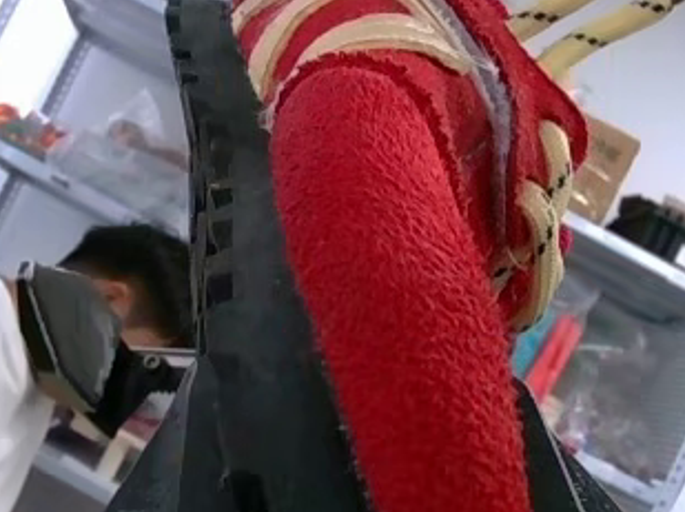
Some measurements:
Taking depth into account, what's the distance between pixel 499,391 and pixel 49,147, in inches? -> 62.1 inches
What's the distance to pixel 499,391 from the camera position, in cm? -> 6.2 centimetres
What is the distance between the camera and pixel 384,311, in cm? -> 6.2 centimetres
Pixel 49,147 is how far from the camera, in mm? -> 1531 millimetres
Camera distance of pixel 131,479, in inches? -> 2.6 inches
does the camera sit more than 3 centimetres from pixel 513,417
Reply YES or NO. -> YES
